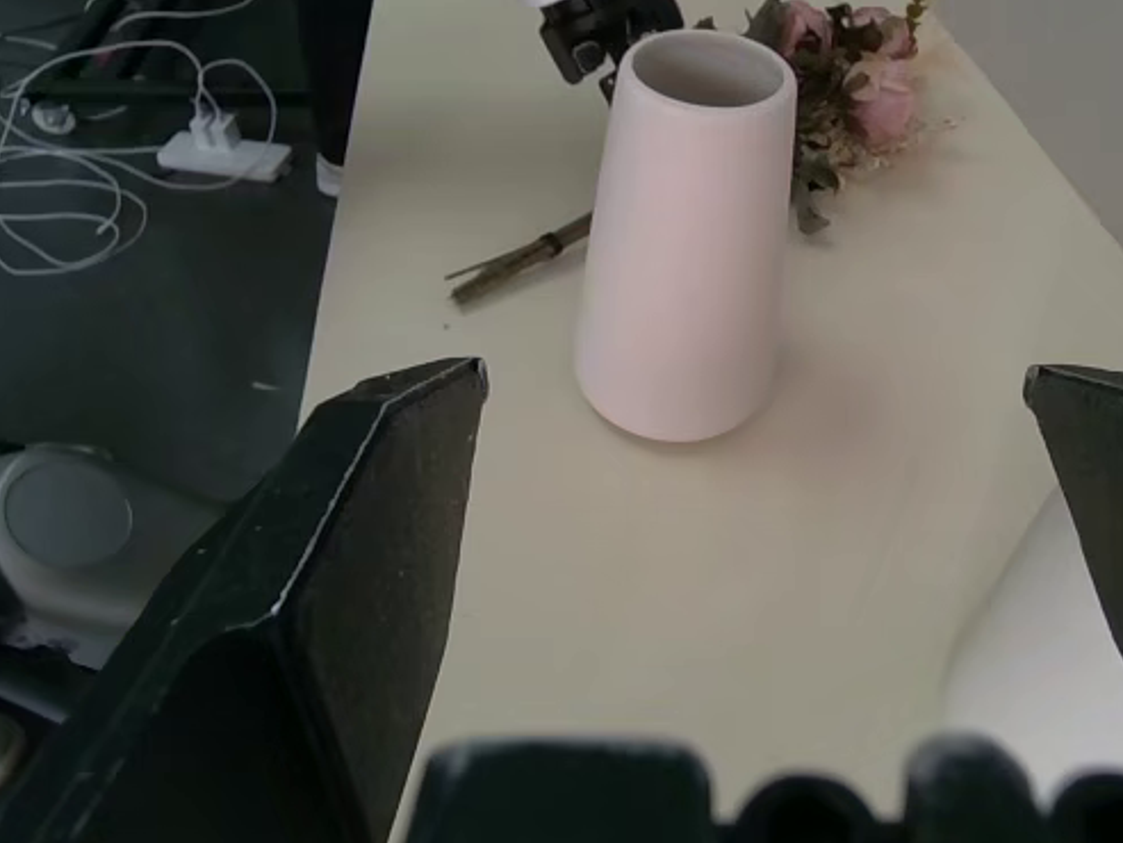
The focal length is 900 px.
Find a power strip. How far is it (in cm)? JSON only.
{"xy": [210, 153], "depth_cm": 166.0}
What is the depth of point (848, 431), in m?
0.368
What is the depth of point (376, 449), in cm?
7.2
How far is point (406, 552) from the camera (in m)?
0.076
